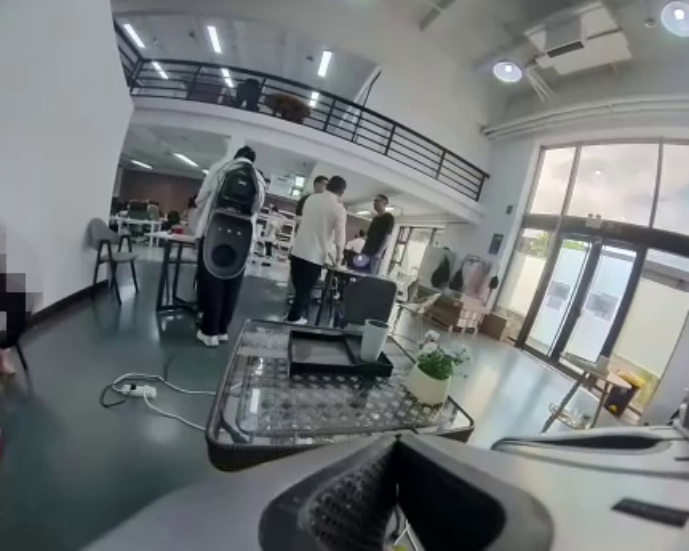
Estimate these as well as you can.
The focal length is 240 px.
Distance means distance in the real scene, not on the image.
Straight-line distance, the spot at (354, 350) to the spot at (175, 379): 131 cm.
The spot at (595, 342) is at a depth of 247 cm.
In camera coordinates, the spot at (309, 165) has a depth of 502 cm.
